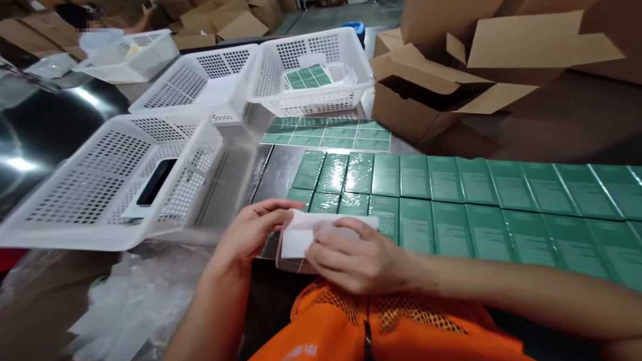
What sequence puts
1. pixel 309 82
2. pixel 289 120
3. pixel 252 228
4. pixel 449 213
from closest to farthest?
pixel 252 228, pixel 449 213, pixel 289 120, pixel 309 82

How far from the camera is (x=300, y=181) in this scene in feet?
1.241

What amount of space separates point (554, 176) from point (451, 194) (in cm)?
18.5

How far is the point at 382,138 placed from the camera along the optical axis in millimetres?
438

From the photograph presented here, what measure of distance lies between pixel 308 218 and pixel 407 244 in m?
0.166

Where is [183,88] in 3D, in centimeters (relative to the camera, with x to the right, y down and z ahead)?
(-48.8, -43.4, 61.1)

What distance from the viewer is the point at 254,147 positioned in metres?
0.597

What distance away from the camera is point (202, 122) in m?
0.400

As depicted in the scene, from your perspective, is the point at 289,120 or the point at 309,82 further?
the point at 309,82

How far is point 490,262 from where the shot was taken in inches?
7.93

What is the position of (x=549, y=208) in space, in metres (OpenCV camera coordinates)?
(0.366, 0.057, 0.296)

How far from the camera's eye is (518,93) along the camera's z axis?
271 millimetres

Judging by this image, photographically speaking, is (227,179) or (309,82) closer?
(227,179)

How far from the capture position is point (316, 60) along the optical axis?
23.53 inches

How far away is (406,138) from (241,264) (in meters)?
0.441

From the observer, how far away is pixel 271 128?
516 millimetres

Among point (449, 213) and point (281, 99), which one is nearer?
point (449, 213)

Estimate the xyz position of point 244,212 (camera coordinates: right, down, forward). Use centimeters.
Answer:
(-10.2, 5.6, 25.1)

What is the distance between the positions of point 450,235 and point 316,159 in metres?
0.292

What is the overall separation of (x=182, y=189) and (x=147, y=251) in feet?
1.998

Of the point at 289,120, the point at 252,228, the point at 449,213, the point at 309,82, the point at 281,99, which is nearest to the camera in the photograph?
the point at 252,228

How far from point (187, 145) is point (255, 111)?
31.5cm

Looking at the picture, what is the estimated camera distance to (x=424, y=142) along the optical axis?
39.8 centimetres
